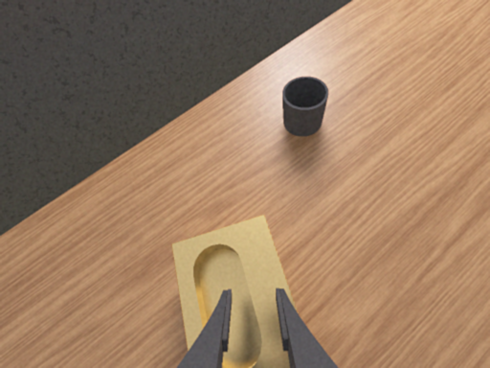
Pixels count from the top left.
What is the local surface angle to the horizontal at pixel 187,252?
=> 0 degrees.
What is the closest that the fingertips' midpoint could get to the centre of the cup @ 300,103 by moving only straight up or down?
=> 194 millimeters.
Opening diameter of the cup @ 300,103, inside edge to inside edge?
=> 40 millimeters.
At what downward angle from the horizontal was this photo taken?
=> 62 degrees.
